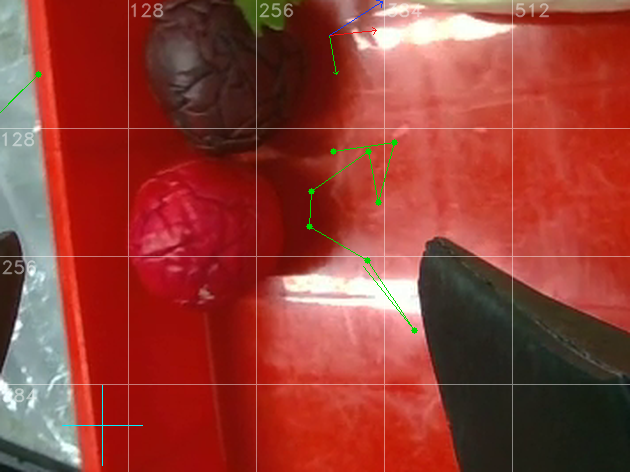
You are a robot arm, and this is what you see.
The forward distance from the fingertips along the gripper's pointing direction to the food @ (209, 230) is 3in.
